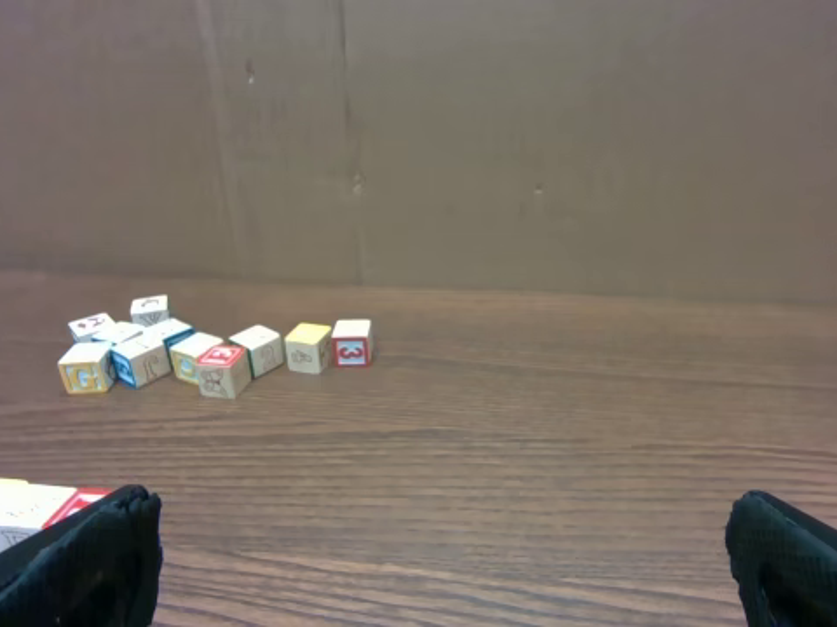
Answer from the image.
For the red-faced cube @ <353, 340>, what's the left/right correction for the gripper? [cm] 9.0 centimetres left, roughly.
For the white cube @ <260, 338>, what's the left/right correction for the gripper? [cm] 16.7 centimetres left, roughly.
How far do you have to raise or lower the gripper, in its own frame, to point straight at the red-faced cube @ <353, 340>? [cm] It's 14.7 centimetres down.
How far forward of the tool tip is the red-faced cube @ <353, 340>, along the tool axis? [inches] 13.7 inches in the pointing direction.
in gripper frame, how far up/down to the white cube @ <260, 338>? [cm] Shift 14.4 centimetres down.
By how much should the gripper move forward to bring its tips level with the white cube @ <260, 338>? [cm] Close to 34.4 centimetres.
